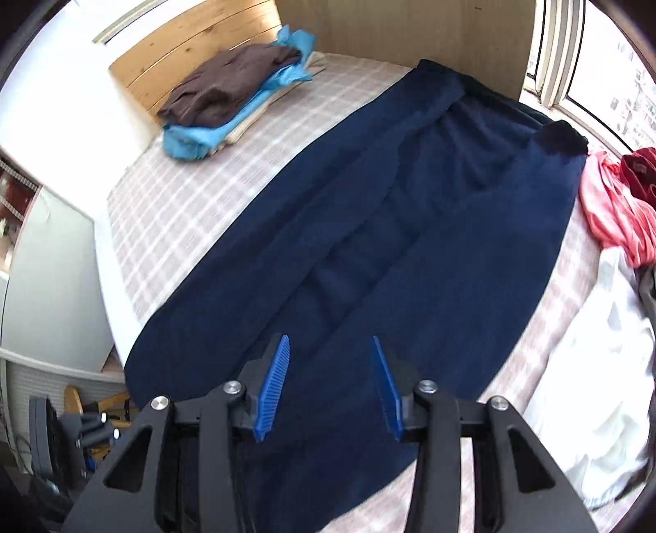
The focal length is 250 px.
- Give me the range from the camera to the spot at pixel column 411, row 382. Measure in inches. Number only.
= 3.1
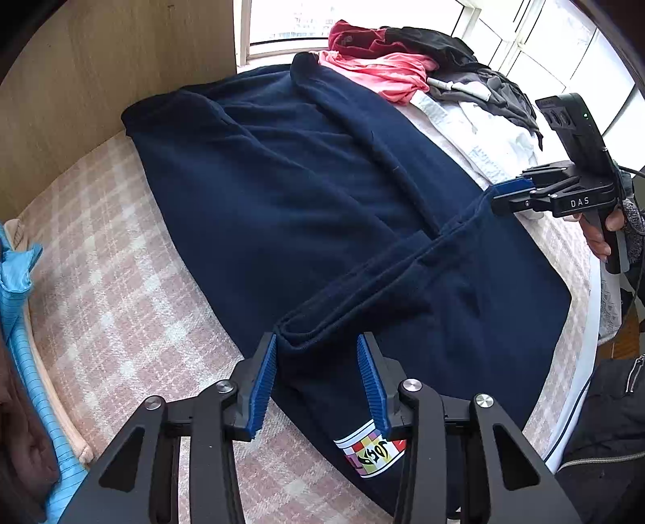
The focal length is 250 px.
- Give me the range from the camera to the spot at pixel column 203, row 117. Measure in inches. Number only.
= 6.6
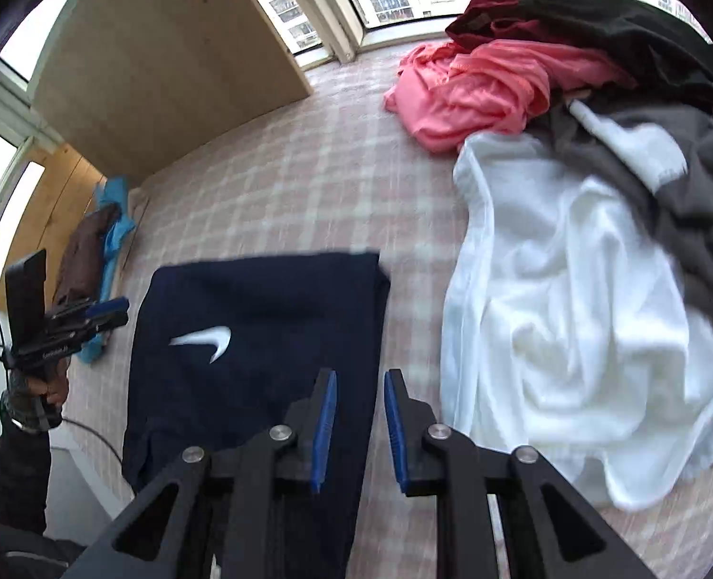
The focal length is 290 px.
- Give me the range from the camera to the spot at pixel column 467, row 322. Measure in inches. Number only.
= 5.7
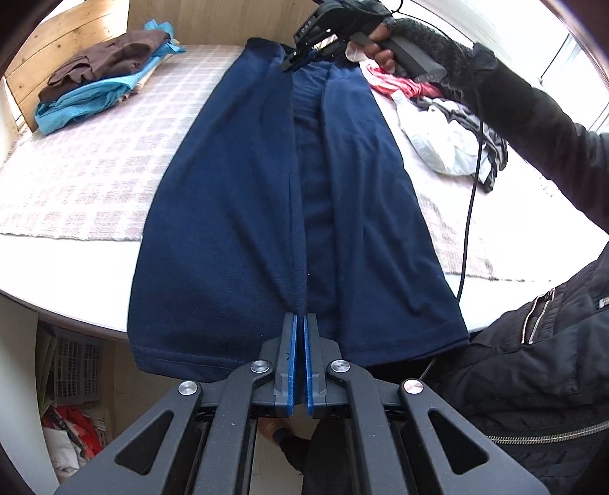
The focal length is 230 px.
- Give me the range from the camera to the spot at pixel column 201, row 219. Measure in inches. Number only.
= 6.8
